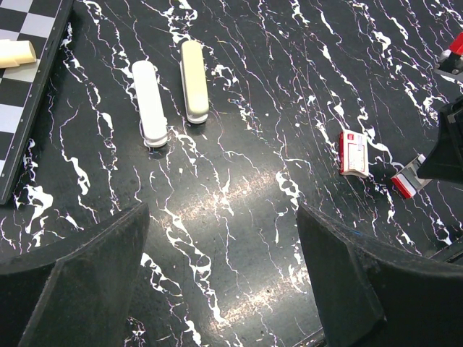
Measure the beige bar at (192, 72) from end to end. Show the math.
Actual size ≈ 11.2 cm
Opposite edges: (188, 41), (199, 124)
Size in pixels = √((199 − 188)² + (124 − 41)²) = 84 px
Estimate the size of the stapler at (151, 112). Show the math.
Actual size ≈ 11.2 cm
Opposite edges: (141, 60), (158, 147)
Size in pixels = √((158 − 141)² + (147 − 60)²) = 89 px
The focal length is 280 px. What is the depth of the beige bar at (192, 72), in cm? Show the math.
Distance = focal length × actual size / size in pixels = 280 × 11.2 / 84 = 37.3 cm
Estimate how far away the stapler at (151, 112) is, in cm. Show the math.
Distance = focal length × actual size / size in pixels = 280 × 11.2 / 89 = 35.2 cm
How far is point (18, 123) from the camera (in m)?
0.342
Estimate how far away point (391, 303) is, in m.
0.067
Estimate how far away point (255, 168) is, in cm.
39.8
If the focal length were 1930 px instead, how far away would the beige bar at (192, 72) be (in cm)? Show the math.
Distance = focal length × actual size / size in pixels = 1930 × 11.2 / 84 = 257.3 cm
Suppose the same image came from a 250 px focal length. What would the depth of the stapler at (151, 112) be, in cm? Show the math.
Distance = focal length × actual size / size in pixels = 250 × 11.2 / 89 = 31.5 cm
